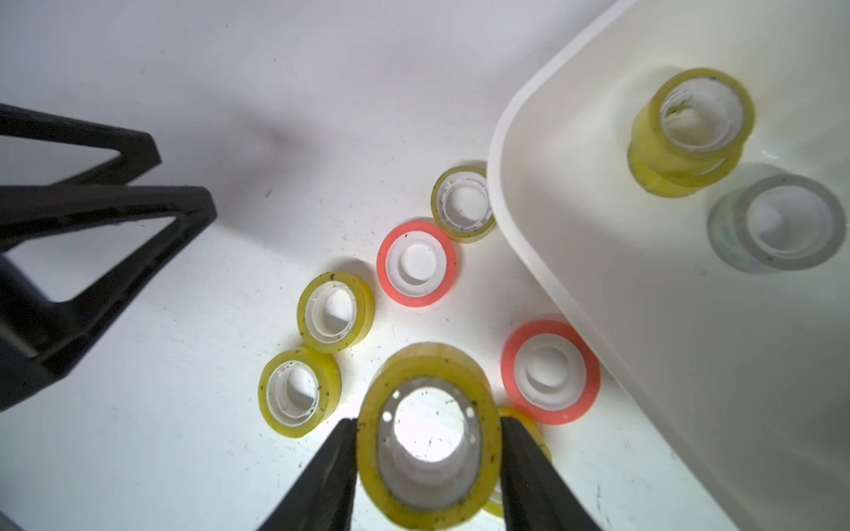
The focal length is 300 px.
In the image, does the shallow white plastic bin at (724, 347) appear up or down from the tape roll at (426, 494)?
up
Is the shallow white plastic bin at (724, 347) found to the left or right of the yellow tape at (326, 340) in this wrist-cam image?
right
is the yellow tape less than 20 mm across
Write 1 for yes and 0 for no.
0
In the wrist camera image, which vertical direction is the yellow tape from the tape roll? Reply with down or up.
up
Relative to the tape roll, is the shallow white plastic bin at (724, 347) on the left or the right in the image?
right
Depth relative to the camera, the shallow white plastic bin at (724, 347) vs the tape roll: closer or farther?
farther
